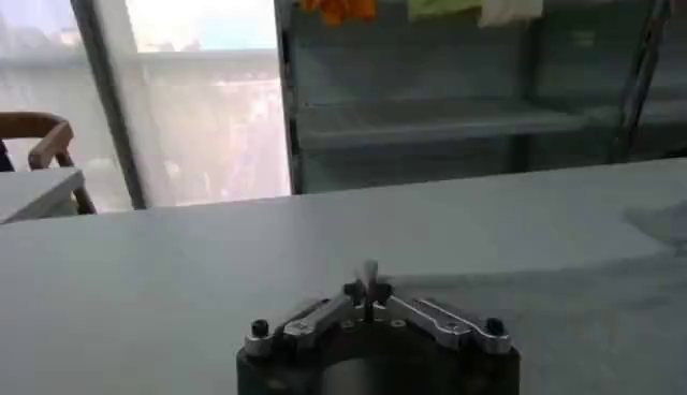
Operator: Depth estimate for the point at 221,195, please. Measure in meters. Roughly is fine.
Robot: approx. 1.6 m
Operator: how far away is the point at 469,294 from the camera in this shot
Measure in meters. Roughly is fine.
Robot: approx. 0.3 m
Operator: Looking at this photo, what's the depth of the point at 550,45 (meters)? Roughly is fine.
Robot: approx. 1.2 m
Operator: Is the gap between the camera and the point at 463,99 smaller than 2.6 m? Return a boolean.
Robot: true
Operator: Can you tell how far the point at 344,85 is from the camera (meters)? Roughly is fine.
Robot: approx. 1.3 m
